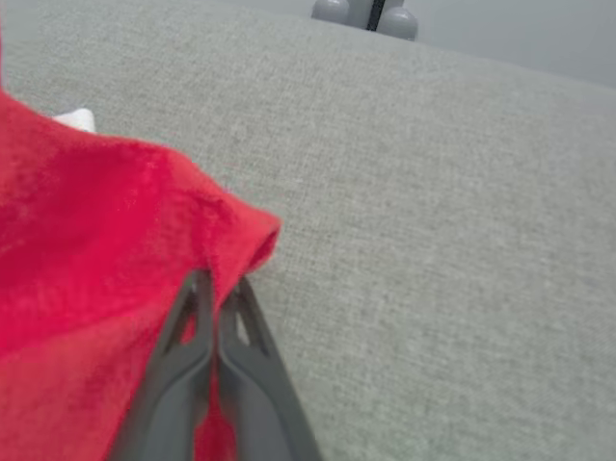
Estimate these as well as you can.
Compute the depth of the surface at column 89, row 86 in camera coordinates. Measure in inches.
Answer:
7.2
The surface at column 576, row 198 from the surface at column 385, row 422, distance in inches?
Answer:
4.6
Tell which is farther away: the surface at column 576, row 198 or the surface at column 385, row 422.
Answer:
surface at column 576, row 198
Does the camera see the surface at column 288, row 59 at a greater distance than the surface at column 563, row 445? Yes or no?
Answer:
Yes.
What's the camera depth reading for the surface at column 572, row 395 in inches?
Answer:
5.2
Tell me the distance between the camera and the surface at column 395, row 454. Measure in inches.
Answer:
4.4
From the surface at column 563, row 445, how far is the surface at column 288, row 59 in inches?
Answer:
7.0
